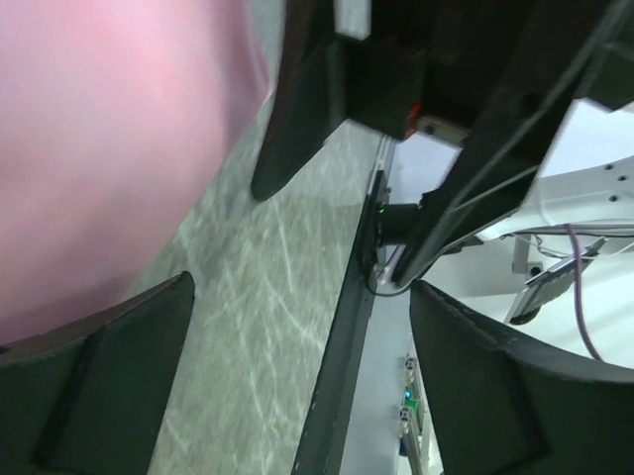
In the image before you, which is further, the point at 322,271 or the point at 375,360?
the point at 375,360

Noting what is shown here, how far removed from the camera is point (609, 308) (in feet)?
3.418

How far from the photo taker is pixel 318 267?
0.380 meters

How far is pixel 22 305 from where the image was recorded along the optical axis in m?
0.126

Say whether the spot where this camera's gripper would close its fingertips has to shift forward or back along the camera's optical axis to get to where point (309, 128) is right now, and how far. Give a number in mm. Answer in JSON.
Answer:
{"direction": "forward", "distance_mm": 45}

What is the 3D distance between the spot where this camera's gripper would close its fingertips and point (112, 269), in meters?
0.079

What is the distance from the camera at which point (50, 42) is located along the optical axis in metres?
0.136

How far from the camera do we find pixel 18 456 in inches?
2.67

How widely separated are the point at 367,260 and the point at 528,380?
454 mm

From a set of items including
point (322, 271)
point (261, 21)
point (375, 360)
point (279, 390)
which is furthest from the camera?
point (375, 360)

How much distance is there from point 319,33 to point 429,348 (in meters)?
0.137

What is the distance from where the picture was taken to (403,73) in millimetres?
180

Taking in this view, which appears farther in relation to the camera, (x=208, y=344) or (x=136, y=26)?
(x=208, y=344)

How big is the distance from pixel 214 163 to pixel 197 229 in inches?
1.61

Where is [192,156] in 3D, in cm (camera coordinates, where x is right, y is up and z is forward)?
(-6.6, 4.4, 20.6)

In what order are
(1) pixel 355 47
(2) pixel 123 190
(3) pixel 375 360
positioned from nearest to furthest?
(2) pixel 123 190 → (1) pixel 355 47 → (3) pixel 375 360

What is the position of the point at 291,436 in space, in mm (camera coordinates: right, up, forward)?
(-20, -165, 322)

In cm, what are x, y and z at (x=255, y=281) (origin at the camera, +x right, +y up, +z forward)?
(-4.2, -2.9, 26.7)

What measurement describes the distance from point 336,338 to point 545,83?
34.9cm

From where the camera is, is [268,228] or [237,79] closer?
[237,79]

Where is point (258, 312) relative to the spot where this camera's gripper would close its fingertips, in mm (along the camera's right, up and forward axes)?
(-34, -33, 122)

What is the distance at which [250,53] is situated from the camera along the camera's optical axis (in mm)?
261

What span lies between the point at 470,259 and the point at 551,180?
0.657 meters

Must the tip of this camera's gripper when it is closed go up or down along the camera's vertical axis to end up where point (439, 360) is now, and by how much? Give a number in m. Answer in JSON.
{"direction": "down", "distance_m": 0.018}

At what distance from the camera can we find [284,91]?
0.172 meters

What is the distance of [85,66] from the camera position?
148 mm

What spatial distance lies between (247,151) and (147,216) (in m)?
0.099
